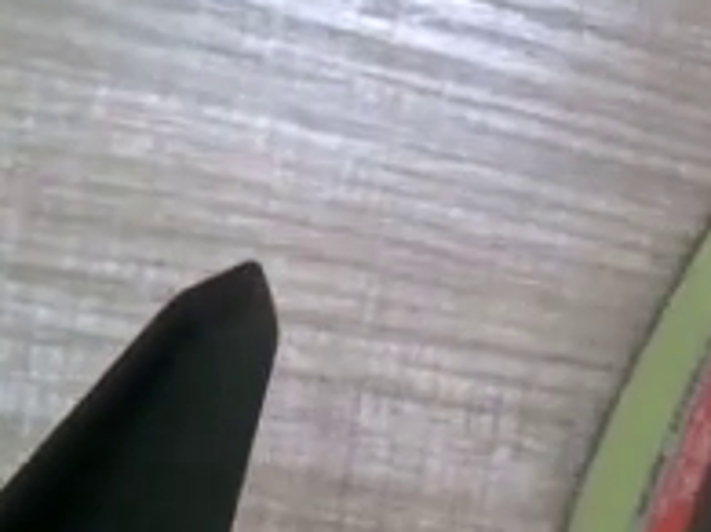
Input: In this picture, how far from the camera is the spot at (443, 501)?
Output: Approximately 15.9 cm
Input: does the spot at (165, 202) sit further than 20 cm away from the lens
True or false?
Output: False
Input: The spot at (683, 176) is how far from the camera?
Output: Approximately 16.2 cm
Input: Give the 3D distance separating the spot at (443, 501) and the spot at (337, 377).
Output: Approximately 2.2 cm
Input: Say the depth of the spot at (337, 377).
Output: Approximately 15.7 cm
